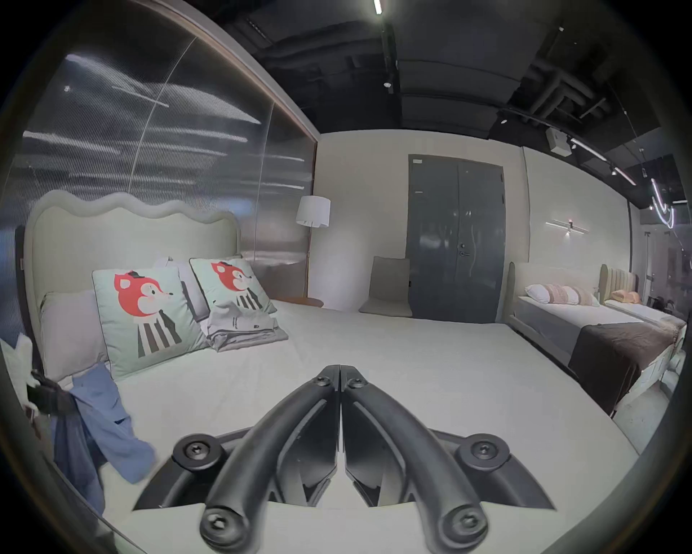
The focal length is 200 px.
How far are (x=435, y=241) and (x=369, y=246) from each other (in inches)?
34.96

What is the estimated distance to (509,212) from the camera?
7.156 feet

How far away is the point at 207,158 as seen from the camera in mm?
1086

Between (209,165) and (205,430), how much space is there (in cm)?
156.9

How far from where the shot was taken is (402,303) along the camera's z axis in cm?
182.8

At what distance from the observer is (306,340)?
2.702ft

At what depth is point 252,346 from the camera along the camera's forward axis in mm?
712

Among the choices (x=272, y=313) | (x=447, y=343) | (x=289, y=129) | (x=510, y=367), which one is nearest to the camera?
(x=510, y=367)

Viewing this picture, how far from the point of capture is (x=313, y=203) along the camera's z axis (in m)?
2.049

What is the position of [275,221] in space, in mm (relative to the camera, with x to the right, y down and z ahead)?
(-762, -616, 2089)

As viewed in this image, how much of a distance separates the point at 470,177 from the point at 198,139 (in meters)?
3.074

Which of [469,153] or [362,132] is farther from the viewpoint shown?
[362,132]

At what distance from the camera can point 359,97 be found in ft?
8.134

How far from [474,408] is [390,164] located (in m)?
2.892

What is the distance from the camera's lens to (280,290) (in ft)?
7.442

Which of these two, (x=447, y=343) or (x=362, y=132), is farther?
(x=362, y=132)

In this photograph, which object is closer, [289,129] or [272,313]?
[272,313]

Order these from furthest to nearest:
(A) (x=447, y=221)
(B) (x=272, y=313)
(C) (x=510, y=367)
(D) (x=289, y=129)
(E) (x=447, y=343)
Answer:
1. (A) (x=447, y=221)
2. (D) (x=289, y=129)
3. (B) (x=272, y=313)
4. (E) (x=447, y=343)
5. (C) (x=510, y=367)

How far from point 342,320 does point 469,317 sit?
7.460 feet

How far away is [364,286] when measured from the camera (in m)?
2.802

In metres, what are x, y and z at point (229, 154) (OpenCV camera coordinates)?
(-0.936, -0.990, 1.271)

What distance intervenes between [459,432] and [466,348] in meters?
0.505

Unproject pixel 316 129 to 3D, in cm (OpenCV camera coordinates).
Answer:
(-44.8, -222.4, 253.6)
